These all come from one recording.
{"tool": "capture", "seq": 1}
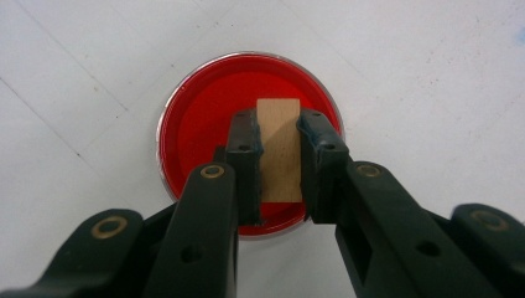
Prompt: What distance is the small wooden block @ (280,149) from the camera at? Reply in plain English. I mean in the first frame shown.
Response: Somewhere near 100 millimetres.

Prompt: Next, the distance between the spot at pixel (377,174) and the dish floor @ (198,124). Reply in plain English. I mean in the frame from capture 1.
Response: Roughly 73 millimetres in a straight line.

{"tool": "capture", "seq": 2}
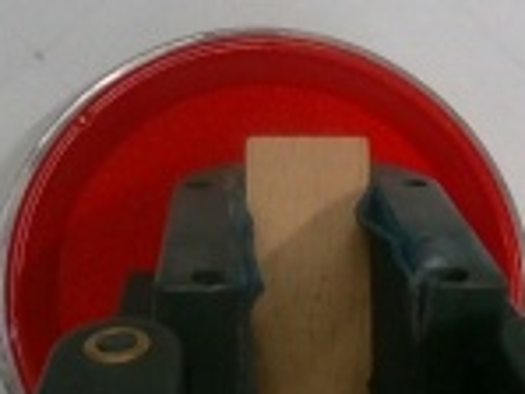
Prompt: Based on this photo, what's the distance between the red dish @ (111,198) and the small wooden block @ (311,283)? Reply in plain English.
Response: They're about 33 millimetres apart.

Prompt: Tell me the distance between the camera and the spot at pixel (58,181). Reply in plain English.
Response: Roughly 109 millimetres.

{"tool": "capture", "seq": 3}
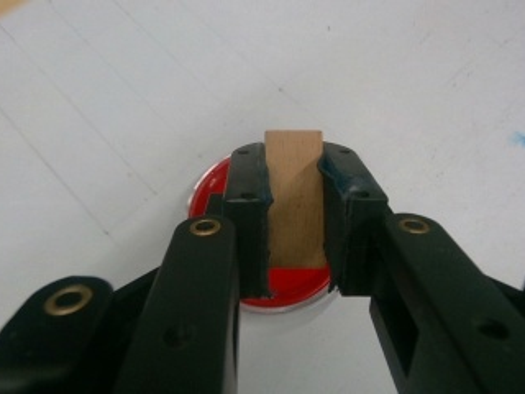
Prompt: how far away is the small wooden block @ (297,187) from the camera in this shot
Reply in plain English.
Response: 101 millimetres.

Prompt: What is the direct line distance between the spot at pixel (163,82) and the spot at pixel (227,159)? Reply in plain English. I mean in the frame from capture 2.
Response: Estimated: 14 millimetres.

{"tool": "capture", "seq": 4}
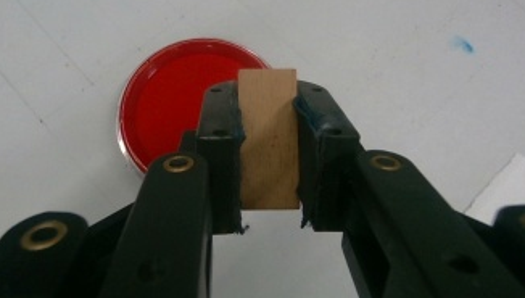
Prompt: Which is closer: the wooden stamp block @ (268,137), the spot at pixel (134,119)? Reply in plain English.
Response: The wooden stamp block @ (268,137) is in front.

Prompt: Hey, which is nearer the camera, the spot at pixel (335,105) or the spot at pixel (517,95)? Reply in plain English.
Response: Pretty sure it's the spot at pixel (335,105).

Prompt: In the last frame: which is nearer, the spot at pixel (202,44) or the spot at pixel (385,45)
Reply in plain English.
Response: I'd say the spot at pixel (202,44).

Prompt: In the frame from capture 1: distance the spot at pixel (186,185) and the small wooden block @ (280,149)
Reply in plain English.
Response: It's about 41 millimetres.

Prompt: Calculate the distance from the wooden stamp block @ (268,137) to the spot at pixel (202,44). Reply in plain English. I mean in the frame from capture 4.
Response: It comes to 87 millimetres.

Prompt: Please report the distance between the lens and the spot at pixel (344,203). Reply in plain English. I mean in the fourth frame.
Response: I'd estimate 87 millimetres.

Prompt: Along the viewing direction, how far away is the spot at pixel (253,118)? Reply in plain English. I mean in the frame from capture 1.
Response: That's 101 millimetres.

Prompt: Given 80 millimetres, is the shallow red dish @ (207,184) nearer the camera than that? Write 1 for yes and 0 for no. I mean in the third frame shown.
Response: 0

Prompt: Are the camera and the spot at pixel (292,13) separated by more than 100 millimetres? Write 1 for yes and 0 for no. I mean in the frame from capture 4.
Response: 1

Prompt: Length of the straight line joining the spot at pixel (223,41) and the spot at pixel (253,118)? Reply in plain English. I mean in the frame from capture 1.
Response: Looks like 52 millimetres.

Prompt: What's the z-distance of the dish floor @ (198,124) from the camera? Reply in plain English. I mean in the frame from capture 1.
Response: Somewhere near 114 millimetres.

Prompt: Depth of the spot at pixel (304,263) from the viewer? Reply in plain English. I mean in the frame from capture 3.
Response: 101 millimetres from the camera.

